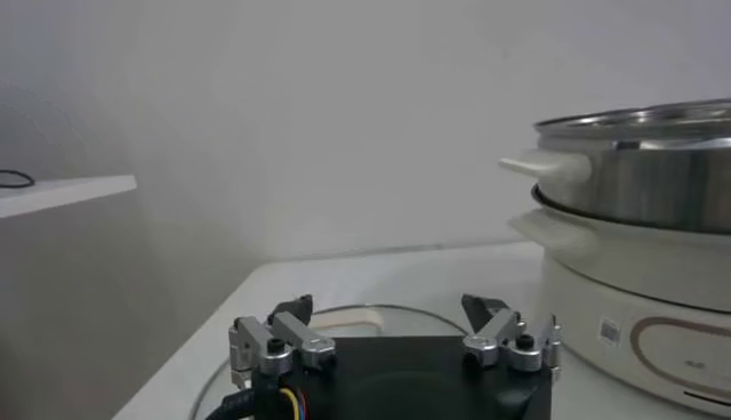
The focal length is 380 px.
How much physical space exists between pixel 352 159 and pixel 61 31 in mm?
558

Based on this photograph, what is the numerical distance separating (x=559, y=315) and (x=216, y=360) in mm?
378

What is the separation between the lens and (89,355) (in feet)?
2.705

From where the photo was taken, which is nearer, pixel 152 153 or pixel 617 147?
pixel 617 147

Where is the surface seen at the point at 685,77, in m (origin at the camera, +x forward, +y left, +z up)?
(0.596, -0.508, 0.219)

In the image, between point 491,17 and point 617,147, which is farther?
point 491,17

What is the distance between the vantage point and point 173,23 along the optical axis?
2.090ft

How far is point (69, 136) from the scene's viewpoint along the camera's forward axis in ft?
2.299

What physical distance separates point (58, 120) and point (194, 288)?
0.402 metres

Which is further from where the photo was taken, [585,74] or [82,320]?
[82,320]

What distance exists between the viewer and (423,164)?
66.9 centimetres

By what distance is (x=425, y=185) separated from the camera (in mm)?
678

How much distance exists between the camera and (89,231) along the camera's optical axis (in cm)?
74.8

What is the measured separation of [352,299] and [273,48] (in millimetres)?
439

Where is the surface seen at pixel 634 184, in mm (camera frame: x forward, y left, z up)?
(268, -191, 21)

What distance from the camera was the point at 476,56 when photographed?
618 mm

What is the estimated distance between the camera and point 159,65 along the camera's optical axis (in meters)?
0.656
